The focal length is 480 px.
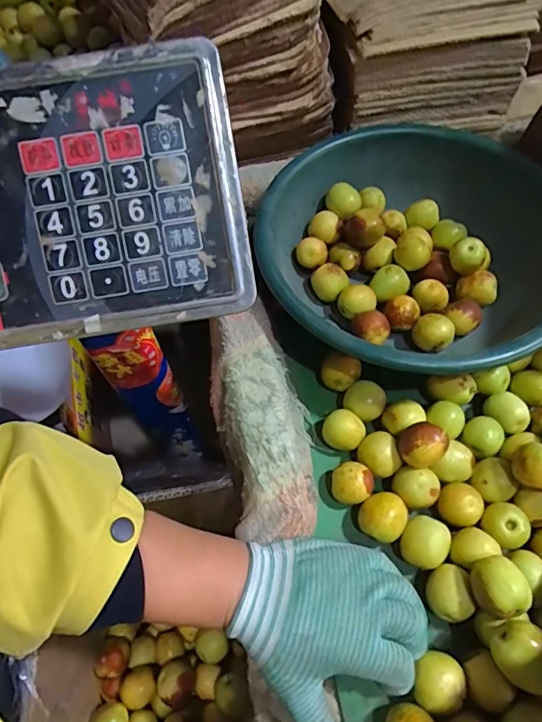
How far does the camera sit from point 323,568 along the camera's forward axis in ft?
1.112

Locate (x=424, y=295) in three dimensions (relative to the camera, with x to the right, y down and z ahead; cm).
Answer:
(14.5, -6.2, 46.2)

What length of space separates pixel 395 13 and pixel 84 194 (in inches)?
13.36

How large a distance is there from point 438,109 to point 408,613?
18.49 inches

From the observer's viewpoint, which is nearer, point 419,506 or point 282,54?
point 419,506

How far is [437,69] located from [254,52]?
0.585ft

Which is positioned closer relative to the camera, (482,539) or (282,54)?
(482,539)

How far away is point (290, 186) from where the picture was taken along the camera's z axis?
0.466 m

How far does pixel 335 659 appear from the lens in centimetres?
30.7

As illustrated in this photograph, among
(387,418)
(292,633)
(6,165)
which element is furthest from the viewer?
(387,418)

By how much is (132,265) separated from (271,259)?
0.166 metres

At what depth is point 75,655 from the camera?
45.1 centimetres

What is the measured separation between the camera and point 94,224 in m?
0.267

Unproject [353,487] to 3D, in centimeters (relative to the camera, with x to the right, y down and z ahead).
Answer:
(6.2, 9.6, 37.1)

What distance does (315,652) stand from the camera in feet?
1.006

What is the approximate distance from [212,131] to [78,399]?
21.29 inches

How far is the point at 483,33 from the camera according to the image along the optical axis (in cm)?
44.8

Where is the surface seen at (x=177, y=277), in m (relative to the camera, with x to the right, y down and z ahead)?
(-0.054, -0.048, 0.275)

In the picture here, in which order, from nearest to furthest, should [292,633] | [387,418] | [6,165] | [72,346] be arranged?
[6,165] → [292,633] → [387,418] → [72,346]

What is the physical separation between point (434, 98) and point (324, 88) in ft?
0.392

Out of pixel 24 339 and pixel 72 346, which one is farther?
pixel 72 346

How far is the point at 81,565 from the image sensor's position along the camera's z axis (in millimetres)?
272

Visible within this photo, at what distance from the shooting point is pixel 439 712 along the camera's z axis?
12.33 inches
